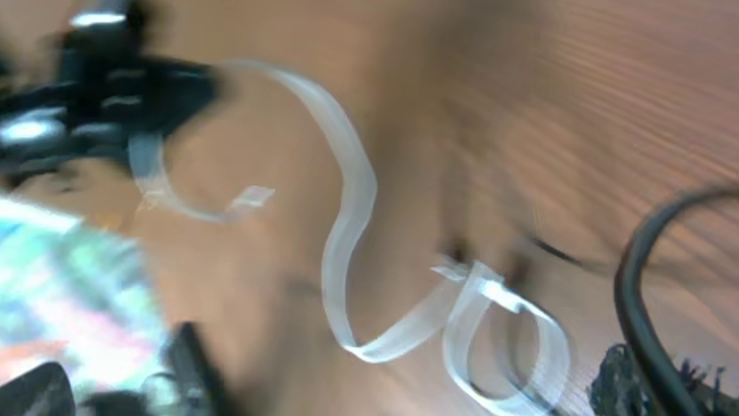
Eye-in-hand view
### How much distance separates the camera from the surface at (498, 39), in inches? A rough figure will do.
19 in.

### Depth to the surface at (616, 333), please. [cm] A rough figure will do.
35 cm.

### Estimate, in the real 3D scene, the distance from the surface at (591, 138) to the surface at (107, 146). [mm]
343 mm.

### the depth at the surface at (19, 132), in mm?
322 mm.

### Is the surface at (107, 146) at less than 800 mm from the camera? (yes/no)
Yes.

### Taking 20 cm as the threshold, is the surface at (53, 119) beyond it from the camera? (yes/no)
Yes.

